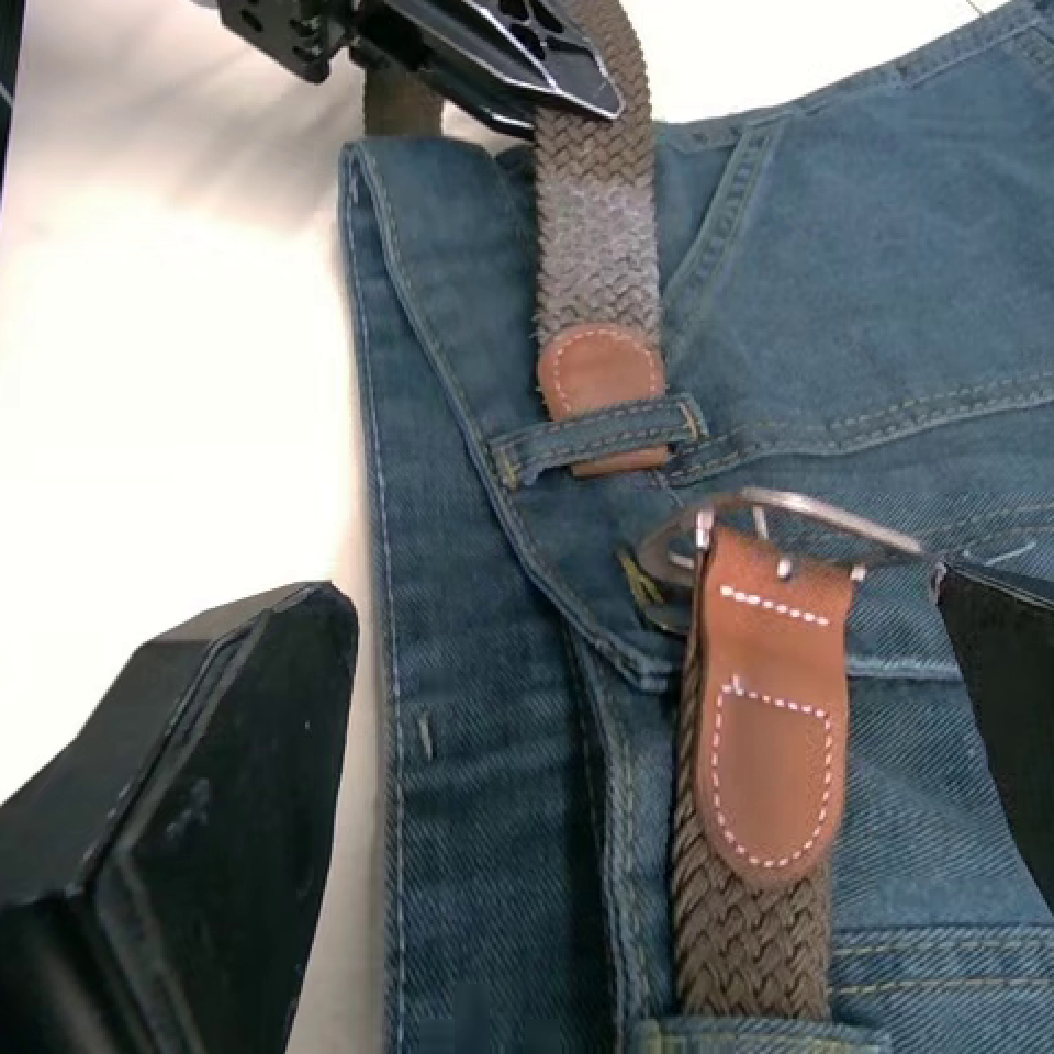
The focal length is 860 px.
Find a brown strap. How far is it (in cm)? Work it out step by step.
Position in the image: (763, 719)
Edges: (679, 769), (843, 778)
Span in the image = √((843 - 679)² + (778 - 769)²) = 164 px
Physical span ≈ 2.6 cm
Distance = focal length × physical span / span in the image = 860 × 2.6 / 164 = 13.6 cm
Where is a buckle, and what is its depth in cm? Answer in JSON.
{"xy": [503, 60], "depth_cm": 21.3}
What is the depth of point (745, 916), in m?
0.13
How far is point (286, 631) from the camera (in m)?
0.08
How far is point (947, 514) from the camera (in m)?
0.20
